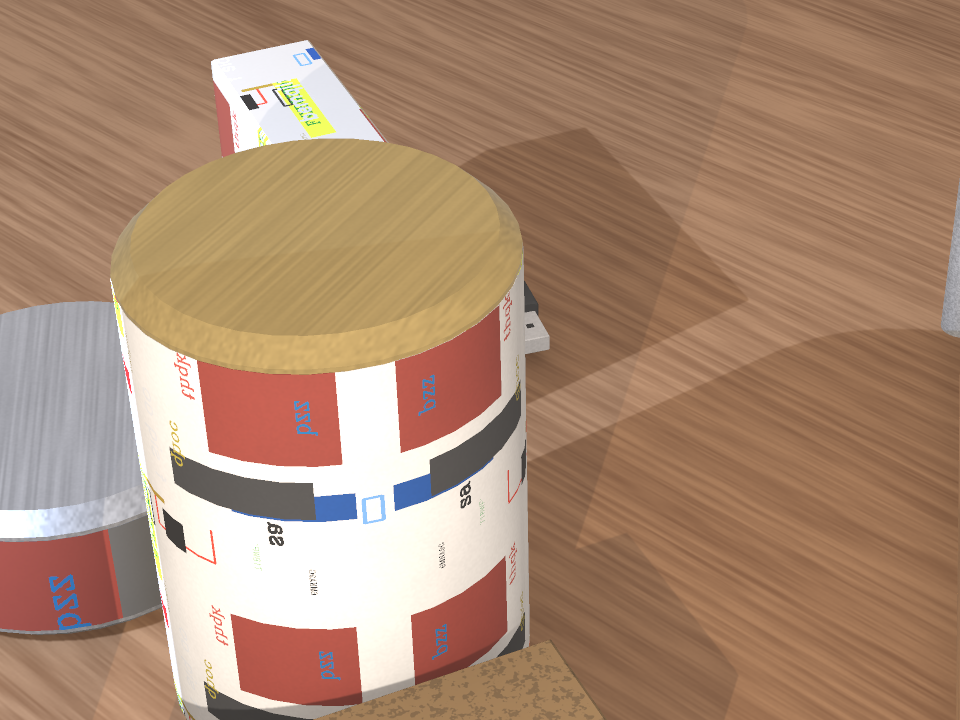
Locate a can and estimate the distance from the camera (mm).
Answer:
(328,423), 342 mm

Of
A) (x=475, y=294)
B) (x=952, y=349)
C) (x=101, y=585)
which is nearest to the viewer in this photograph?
(x=475, y=294)

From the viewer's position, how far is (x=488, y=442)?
0.364 meters

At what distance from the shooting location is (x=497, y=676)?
0.376 m

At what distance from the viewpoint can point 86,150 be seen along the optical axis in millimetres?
610

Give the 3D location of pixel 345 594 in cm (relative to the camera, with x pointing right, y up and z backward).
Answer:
(-2.4, -4.2, -36.5)

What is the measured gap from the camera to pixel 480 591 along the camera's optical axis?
38.1 centimetres

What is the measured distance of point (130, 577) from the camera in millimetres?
431

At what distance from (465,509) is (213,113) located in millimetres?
291

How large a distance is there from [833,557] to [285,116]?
0.163 metres

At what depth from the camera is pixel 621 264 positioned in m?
0.552

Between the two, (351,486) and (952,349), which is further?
(952,349)

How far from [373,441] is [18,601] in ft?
0.394

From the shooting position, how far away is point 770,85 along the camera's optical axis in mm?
632

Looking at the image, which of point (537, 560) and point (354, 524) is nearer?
point (354, 524)

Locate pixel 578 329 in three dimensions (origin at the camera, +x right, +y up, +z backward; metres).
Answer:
(0.026, 0.008, -0.528)

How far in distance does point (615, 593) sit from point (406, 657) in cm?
8.1

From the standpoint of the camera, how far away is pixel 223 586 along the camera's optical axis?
0.370 m
